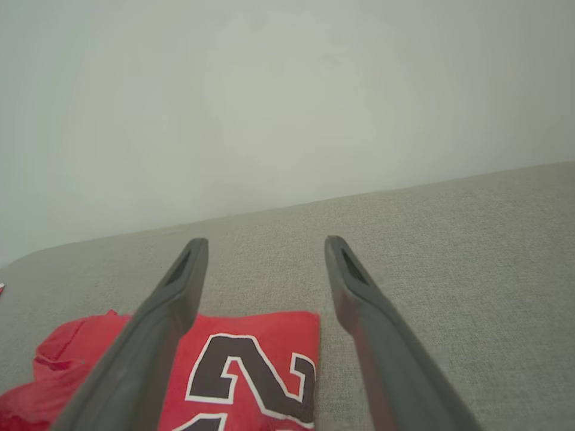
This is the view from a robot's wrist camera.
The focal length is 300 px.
[request] How distant is the folded jersey @ <241, 372> from the spot at pixel <151, 64>? Reply in plain English.
[reply] Close to 55.4 cm.
[request] How far back from the lens is the folded jersey @ <241, 372>? Reply in plain English.
[reply] About 16.7 cm.
[request] What's the camera's distance to the spot at pixel <151, 64>? Reply in plain English.
[reply] It's about 52.7 cm away.
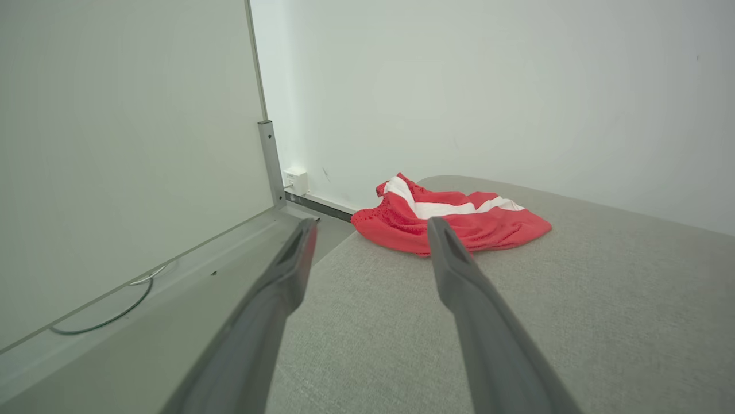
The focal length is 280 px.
[request] How distant is the spot at pixel <389, 375> from the spot at pixel <382, 56>? Reply in plain English.
[reply] Close to 76.3 cm.
[request] How far back from the lens is the spot at pixel <312, 379>? Reply in plain English.
[reply] About 23.5 cm.
[request] What's the camera's distance to the spot at pixel <179, 310>? Reply in plain English.
[reply] It's about 72.6 cm away.
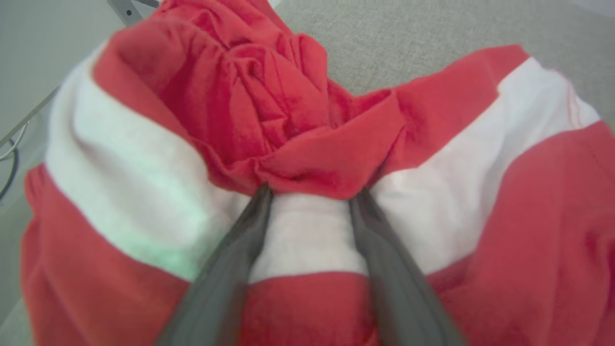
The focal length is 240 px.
[request] How distant is the spot at pixel <556, 16> from the spot at pixel <551, 13>? Reply in plain English.
[reply] Close to 0.3 cm.
[request] How far back from the lens is the spot at pixel <551, 37>? Reply in plain English.
[reply] About 11.6 cm.
[request] What's the camera's distance to the spot at pixel <551, 13>? Reply in plain English.
[reply] It's about 12.2 cm away.
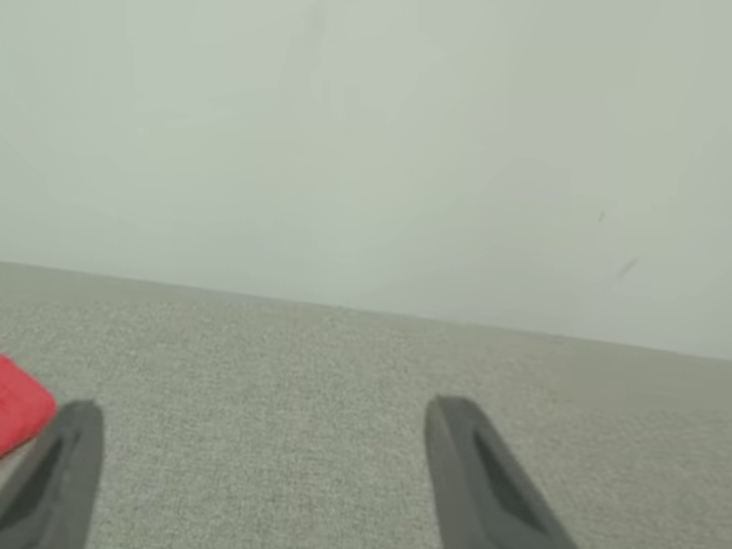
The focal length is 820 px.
[request] How distant is the spot at pixel <177, 207> from the spot at pixel <90, 47>? Reply in plain English.
[reply] Close to 12.5 cm.
[request] How far back from the lens is the spot at pixel <102, 361>? Reply in plain English.
[reply] About 34.9 cm.
[request] What's the camera's distance to the spot at pixel <699, 456>? Reply in plain English.
[reply] It's about 36.2 cm away.
